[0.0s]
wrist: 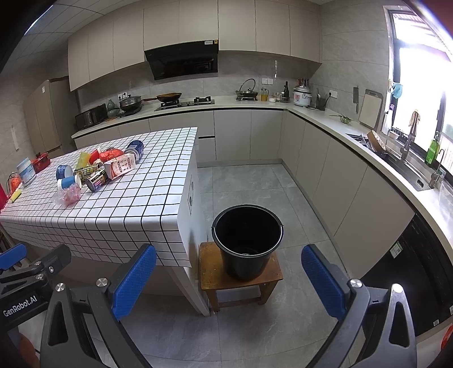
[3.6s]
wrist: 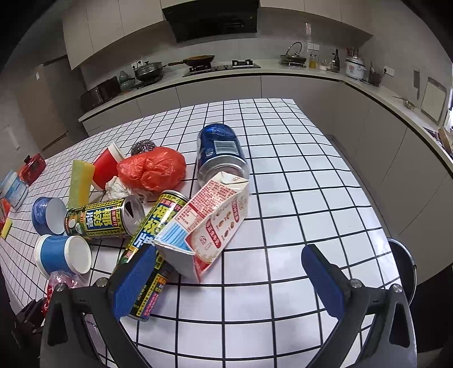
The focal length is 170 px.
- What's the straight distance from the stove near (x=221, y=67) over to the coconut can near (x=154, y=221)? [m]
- 1.72 m
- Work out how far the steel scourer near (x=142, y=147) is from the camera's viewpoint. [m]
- 0.26 m
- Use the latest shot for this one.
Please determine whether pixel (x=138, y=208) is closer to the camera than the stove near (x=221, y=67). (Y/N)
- Y
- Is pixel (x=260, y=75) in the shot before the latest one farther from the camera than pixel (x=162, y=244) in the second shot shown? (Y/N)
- Y
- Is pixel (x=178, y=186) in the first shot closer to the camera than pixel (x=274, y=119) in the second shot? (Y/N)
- N
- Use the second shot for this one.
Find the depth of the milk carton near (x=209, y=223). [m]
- 0.15 m
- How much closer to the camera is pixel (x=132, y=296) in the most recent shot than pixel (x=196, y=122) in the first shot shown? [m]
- 1.76 m
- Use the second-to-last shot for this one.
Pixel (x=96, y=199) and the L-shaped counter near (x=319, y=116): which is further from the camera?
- the L-shaped counter near (x=319, y=116)
